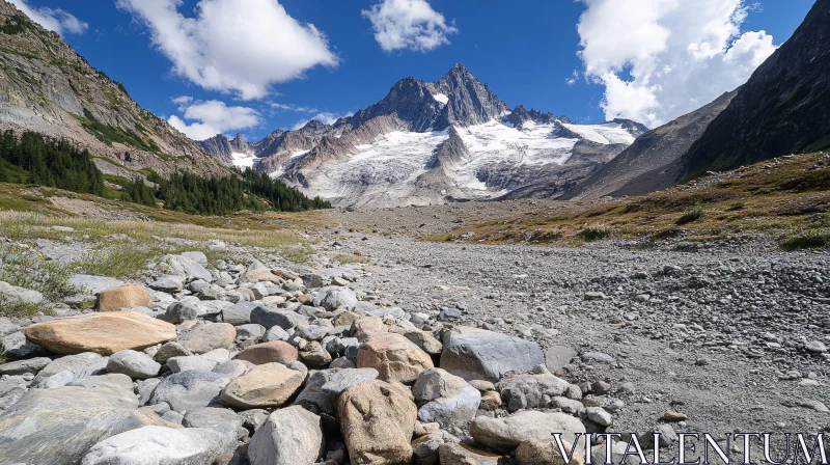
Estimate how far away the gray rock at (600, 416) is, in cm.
437.1
